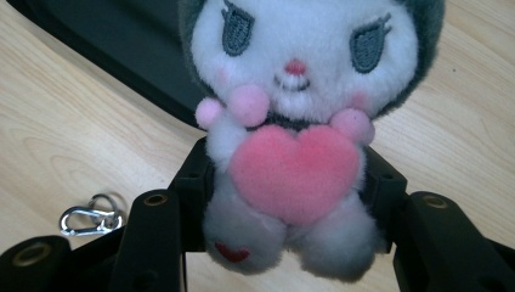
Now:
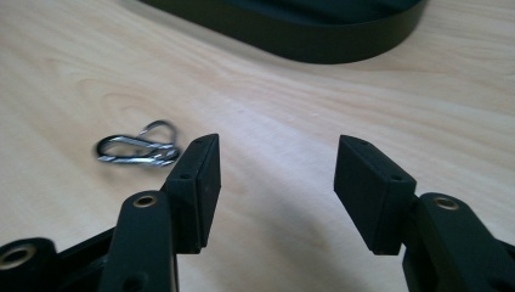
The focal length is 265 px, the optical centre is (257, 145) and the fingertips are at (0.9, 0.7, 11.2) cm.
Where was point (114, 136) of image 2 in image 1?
[72, 209]
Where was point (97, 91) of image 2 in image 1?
[44, 152]
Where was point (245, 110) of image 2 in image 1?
[166, 179]
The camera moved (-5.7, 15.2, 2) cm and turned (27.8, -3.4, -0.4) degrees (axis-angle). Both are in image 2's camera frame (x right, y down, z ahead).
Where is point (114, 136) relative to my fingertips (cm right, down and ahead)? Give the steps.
Same point in image 1: (72, 209)
Lens distortion: small
With the camera's turn undone = (72, 209) rotated by (-27.8, 3.4, 0.4) degrees = (46, 369)
Disparity in y = 369 - 136 = 233 px
Pixels from centre = 369 - 145 = 224 px
Depth = (focal length × move down - pixels from centre × move ahead) / disparity = (265 × 15.2 - 224 × 2) / 233 = (4028 - 448) / 233 = 3580 / 233 = 15.4 cm
Right of the camera = (x - centre x) × depth / focal length = (114 - 257) × 15.4 / 265 = -8.3 cm
Down from the camera = (y - centre y) × depth / focal length = (136 - 145) × 15.4 / 265 = -0.5 cm
Offset = (right, down, depth) - fingertips = (-8.3, -0.5, 15.4) - (0.9, 0.7, 11.2) = (-9.2, -1.2, 4.2) cm
Between the fingers? no
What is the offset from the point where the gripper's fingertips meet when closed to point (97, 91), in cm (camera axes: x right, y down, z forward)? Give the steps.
Same point in image 1: (44, 152)
Lens distortion: small
With the camera's turn undone = (44, 152) rotated by (-27.8, 3.4, 0.4) degrees = (41, 288)
Disparity in y = 288 - 91 = 197 px
Pixels from centre = 288 - 145 = 143 px
Depth = (focal length × move down - pixels from centre × move ahead) / disparity = (265 × 15.2 - 143 × 2) / 197 = (4028 - 286) / 197 = 3742 / 197 = 19.0 cm
Right of the camera = (x - centre x) × depth / focal length = (97 - 257) × 19.0 / 265 = -11.5 cm
Down from the camera = (y - centre y) × depth / focal length = (91 - 145) × 19.0 / 265 = -3.9 cm
Offset = (right, down, depth) - fingertips = (-11.5, -3.9, 19.0) - (0.9, 0.7, 11.2) = (-12.4, -4.6, 7.8) cm
Between the fingers? no
